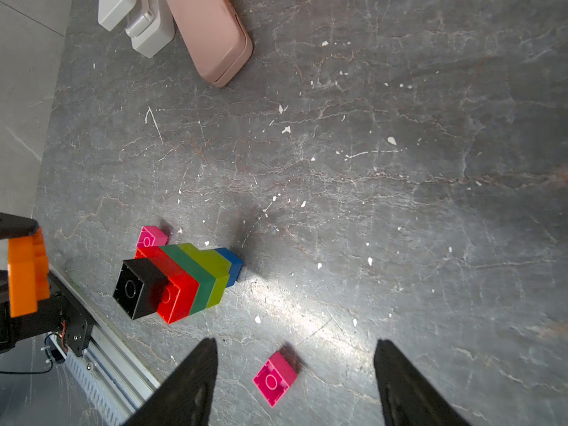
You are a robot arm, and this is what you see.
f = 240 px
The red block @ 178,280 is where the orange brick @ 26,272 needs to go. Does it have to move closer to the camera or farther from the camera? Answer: farther
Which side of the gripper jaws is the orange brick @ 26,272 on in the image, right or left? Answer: left
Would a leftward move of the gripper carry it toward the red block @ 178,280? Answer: yes
